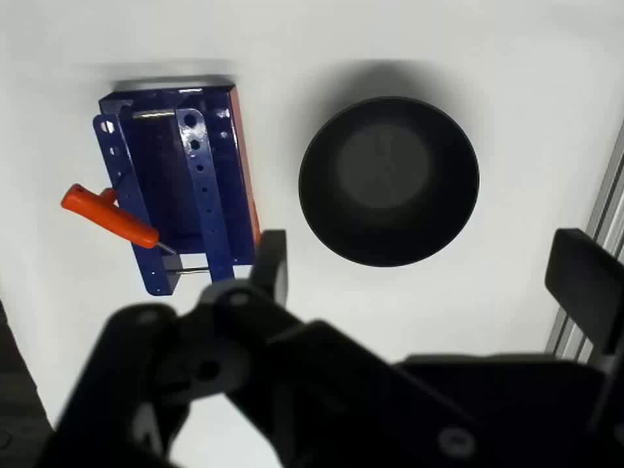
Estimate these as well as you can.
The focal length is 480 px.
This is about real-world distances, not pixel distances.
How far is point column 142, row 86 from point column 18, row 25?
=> 122 mm
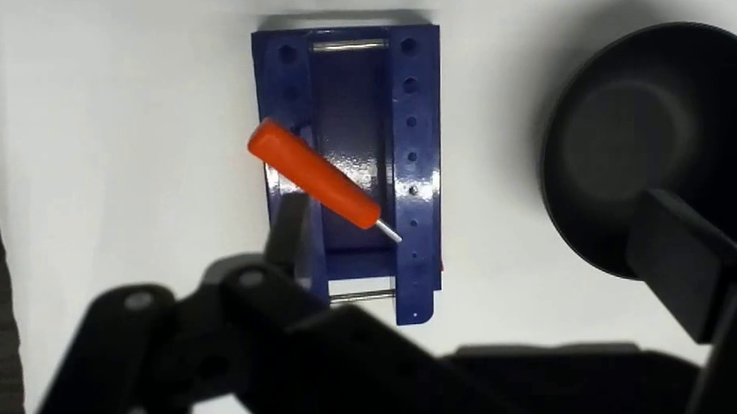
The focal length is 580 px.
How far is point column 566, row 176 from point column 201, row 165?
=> 274 mm
